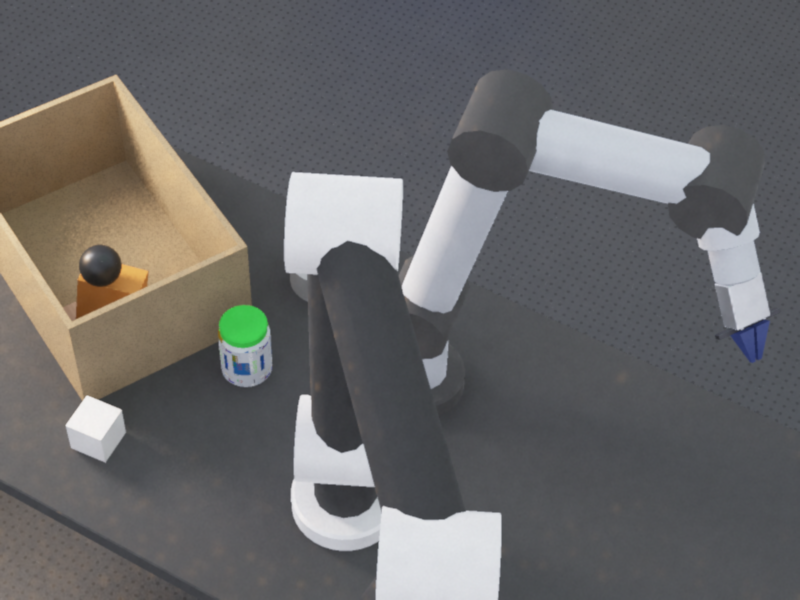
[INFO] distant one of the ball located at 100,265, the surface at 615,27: surface at 615,27
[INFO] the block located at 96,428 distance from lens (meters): 2.18
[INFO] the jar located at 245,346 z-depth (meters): 2.21
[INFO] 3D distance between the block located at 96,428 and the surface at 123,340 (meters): 0.12
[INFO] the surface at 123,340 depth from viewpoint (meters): 2.21
